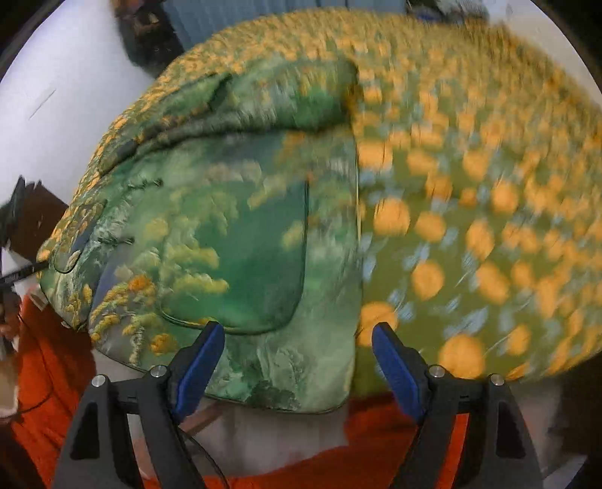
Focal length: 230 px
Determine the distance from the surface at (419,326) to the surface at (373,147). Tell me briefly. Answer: Roughly 0.200m.
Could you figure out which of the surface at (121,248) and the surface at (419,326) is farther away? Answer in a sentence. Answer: The surface at (121,248) is more distant.
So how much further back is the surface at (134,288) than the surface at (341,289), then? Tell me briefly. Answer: 0.030m behind.
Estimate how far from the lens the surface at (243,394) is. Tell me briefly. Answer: Somewhere near 0.137m.
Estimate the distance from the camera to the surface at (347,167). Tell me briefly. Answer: Roughly 0.203m from the viewpoint.
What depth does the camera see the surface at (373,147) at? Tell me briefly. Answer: Around 0.236m.
